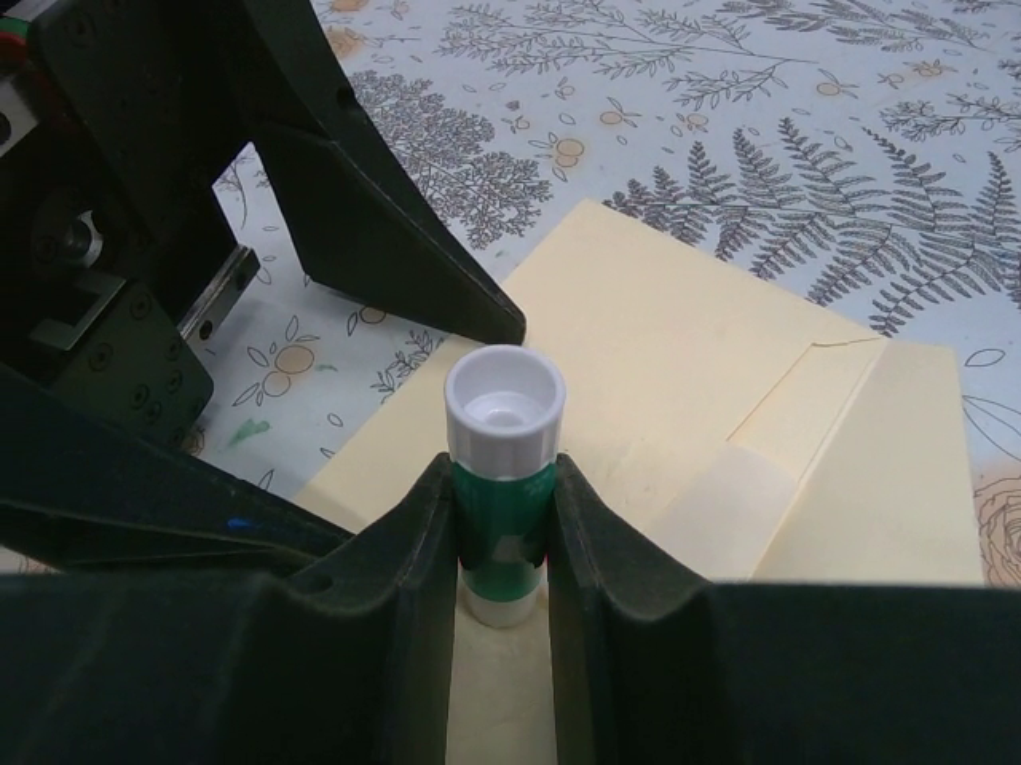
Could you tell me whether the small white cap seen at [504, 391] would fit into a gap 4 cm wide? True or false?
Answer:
True.
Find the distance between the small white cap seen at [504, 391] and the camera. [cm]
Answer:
10.4
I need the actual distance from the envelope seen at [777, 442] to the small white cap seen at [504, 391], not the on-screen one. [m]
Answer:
0.104
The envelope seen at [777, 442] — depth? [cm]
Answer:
17.4
